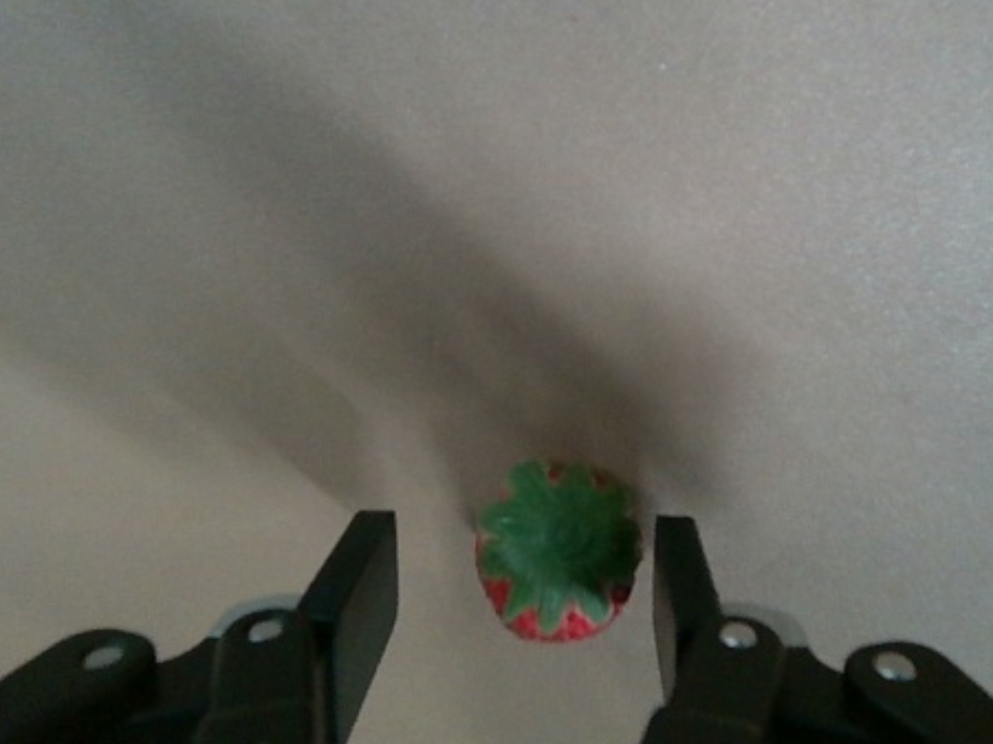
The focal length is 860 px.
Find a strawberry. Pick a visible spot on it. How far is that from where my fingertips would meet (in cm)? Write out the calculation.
Where the fingertips would meet: at (523, 591), depth ≈ 16.4 cm
Strawberry: at (558, 544), depth ≈ 15.4 cm
Forward = object depth − fingertip depth = 15.4 − 16.4 = -1.0 cm
Right of the fingertips ≈ 0.7 cm
Down from the fingertips ≈ -1.2 cm
Total distance = √(forward² + right² + down²) = √((-1.0)² + 0.7² + (-1.2)²) = 1.7 cm
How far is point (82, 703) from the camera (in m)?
0.099
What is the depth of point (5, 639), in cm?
19.7
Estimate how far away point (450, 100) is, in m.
0.152
